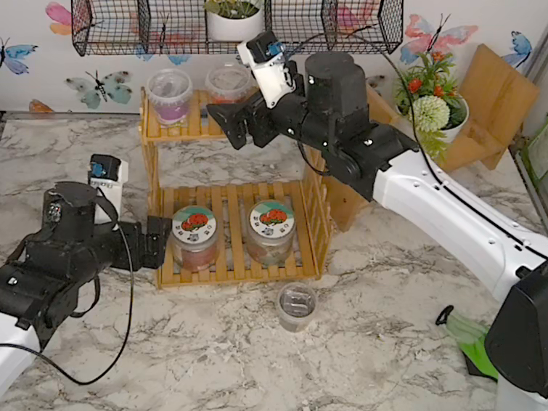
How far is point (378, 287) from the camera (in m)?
0.974
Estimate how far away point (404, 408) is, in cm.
84.1
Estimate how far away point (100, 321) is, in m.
0.932
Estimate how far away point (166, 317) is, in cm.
93.3
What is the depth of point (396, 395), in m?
0.852
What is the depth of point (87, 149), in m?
1.182
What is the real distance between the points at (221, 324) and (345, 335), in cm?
20.8
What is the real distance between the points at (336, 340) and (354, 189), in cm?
37.8
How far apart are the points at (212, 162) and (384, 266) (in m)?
0.402
